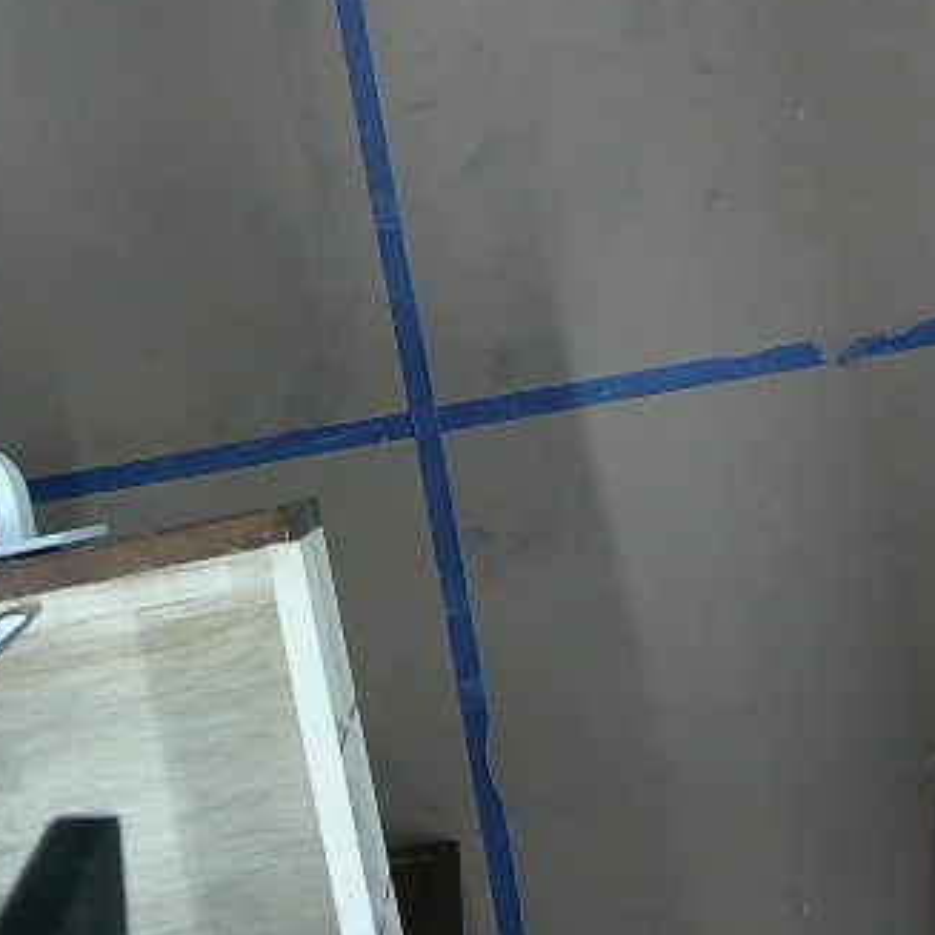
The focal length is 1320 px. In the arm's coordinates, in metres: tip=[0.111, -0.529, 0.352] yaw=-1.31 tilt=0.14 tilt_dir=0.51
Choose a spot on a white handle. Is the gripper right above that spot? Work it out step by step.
White handle: at (10, 507)
Going straight down, the gripper lands at: (488, 534)
Offset right in the image ~ -0.135 m
Offset up in the image ~ 0.025 m
Image right, in the arm's axes = (cos(yaw), sin(yaw)) = (cos(-1.31), sin(-1.31)) = (0.258, -0.966)
Image up, in the arm's axes = (-sin(yaw), cos(yaw)) = (0.966, 0.258)
Move = offset right * image right + offset up * image up = -0.135 * (0.258, -0.966) + 0.025 * (0.966, 0.258) = (-0.011, 0.137) m
Goal = tip + move = (0.111, -0.529) + (-0.011, 0.137) = (0.100, -0.392) m
Distance to move = sqrt((-0.011)**2 + 0.137**2) = 0.137 m
Lined up (within 0.02 m)? 0.137 >= 0.02, so no
